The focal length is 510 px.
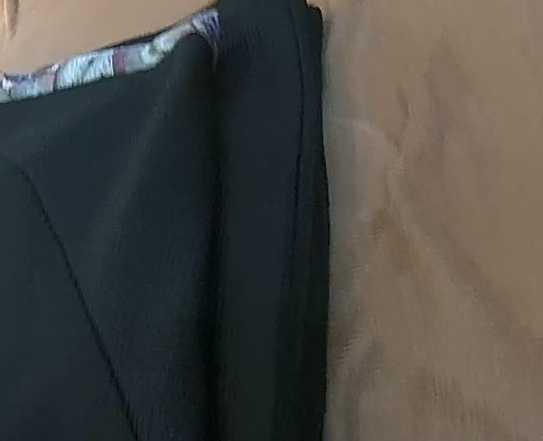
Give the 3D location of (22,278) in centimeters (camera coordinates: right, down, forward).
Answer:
(-7.7, 1.6, 14.8)

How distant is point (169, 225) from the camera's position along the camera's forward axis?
0.446ft

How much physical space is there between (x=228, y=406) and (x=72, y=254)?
68 mm

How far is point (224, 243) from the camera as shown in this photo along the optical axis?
0.440 feet

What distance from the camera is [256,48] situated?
0.173 meters

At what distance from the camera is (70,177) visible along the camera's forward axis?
16.6 cm

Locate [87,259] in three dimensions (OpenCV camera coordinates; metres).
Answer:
(-0.052, 0.010, 0.140)

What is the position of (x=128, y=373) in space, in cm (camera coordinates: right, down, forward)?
(-3.4, 3.6, 11.6)

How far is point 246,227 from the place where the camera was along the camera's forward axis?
13.5cm

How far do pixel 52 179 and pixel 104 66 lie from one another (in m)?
0.059

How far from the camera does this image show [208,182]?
14.3cm

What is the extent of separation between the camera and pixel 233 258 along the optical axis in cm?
13.1

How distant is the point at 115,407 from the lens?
0.113m

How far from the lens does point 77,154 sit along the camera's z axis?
0.563 feet
